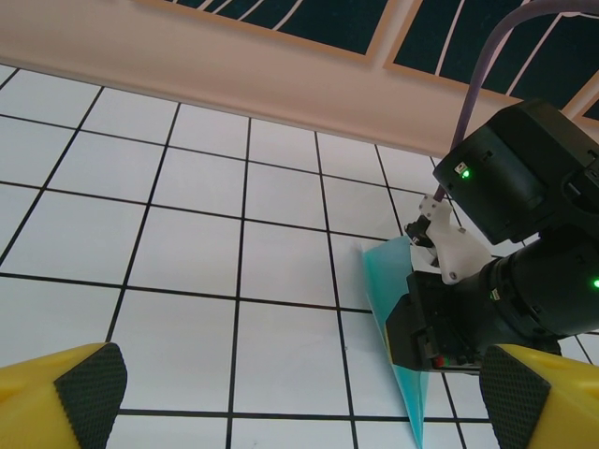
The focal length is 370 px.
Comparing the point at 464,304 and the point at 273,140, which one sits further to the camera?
the point at 273,140

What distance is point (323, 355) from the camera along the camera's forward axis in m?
0.330

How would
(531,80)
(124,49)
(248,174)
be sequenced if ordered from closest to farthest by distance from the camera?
1. (248,174)
2. (124,49)
3. (531,80)

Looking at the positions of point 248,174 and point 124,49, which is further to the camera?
point 124,49

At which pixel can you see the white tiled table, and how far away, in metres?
[187,187], 0.418 metres

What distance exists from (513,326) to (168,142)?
40.8cm

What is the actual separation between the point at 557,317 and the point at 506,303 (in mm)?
27

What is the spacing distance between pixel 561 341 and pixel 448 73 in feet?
1.274

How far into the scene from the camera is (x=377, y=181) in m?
0.523

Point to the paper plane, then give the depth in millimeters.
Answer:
[385, 281], 373 millimeters

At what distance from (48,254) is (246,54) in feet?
1.167

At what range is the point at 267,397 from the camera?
294mm

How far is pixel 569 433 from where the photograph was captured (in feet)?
0.212

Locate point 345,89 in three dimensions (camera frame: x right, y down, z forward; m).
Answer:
(0.072, -0.207, 0.556)

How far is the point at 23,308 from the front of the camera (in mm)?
287

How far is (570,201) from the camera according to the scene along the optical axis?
181mm

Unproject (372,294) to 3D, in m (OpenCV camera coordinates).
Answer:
(0.076, 0.069, 0.380)

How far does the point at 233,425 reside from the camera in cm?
27.4

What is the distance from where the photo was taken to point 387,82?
1.806ft
